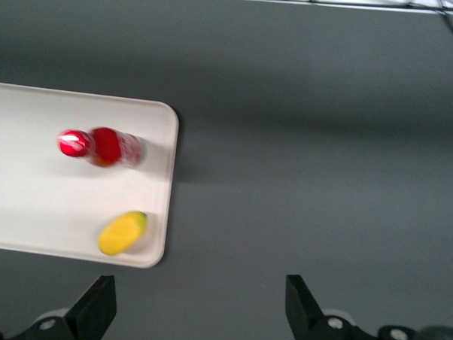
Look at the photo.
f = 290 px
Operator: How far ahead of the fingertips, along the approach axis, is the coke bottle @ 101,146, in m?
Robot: About 0.181 meters, forward only.
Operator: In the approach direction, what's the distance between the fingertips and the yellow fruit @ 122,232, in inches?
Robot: It's 10.5 inches.
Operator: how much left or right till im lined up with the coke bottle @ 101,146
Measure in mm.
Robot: 120 millimeters to the left to line up with the coke bottle @ 101,146.
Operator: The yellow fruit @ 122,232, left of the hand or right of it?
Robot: That's left.
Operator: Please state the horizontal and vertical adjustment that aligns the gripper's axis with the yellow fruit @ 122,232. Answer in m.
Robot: To center the yellow fruit @ 122,232 on the tool axis, the gripper moves 0.130 meters to the left and 0.058 meters down.
